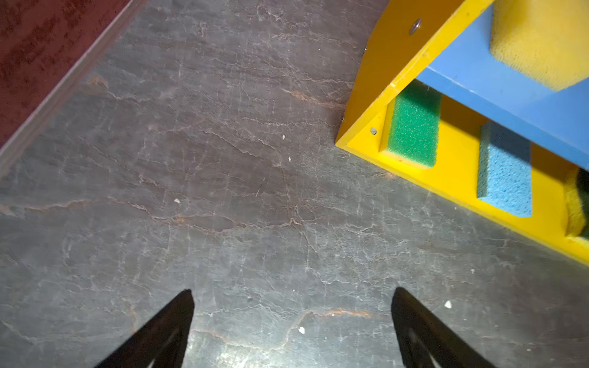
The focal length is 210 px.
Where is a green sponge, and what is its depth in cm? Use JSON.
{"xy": [412, 120], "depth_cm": 27.6}
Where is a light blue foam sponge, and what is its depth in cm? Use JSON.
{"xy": [504, 189], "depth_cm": 28.9}
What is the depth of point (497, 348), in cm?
26.2
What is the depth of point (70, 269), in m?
0.196
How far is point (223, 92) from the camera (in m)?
0.268
